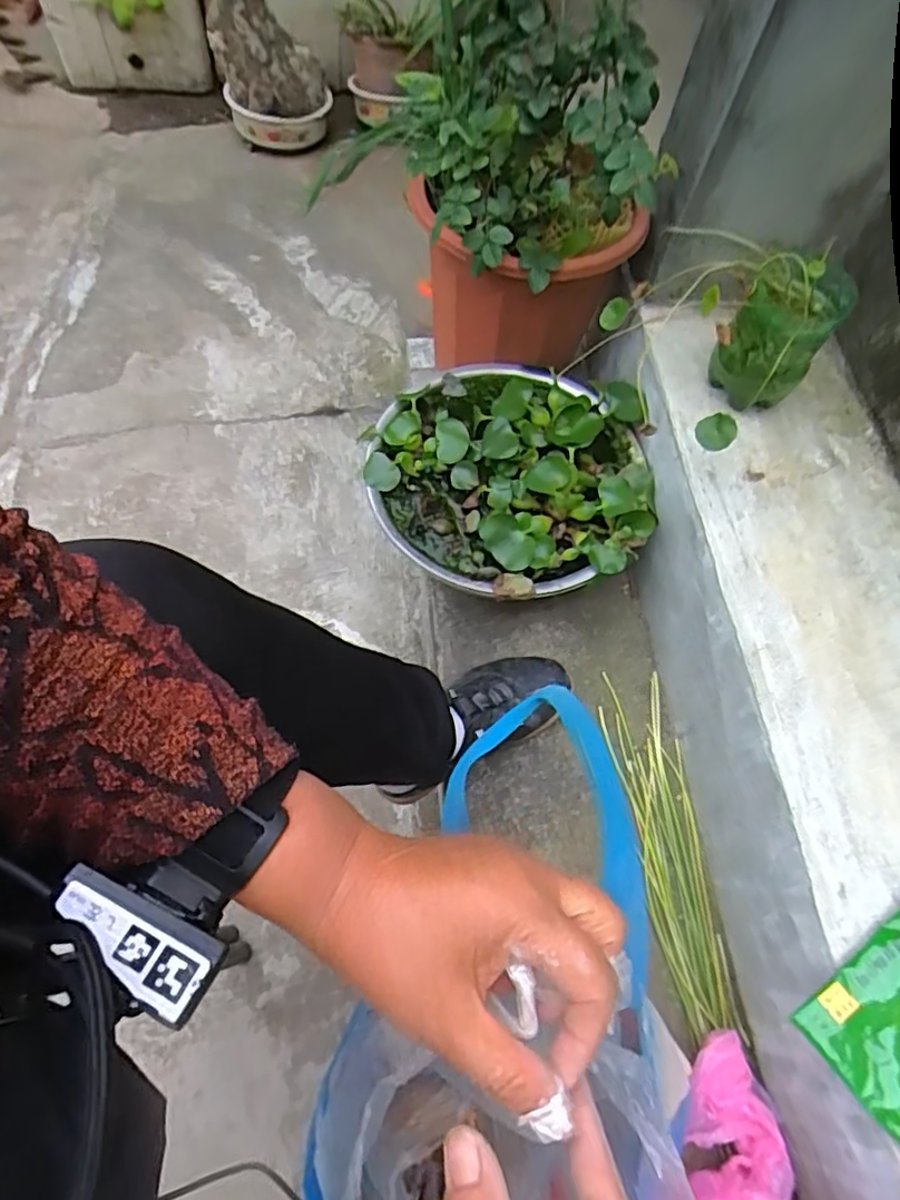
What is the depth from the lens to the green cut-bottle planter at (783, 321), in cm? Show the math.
Edges: (835, 263), (731, 408)
Physical size across the line of sight ~ 19.6 cm
Size in pixels = sqrt((835 - 731)**2 + (408 - 263)**2) = 178 px
Focal length ~ 650 px
Distance = focal length * physical size / size in pixels = 650 * 19.6 / 178 = 71.6 cm
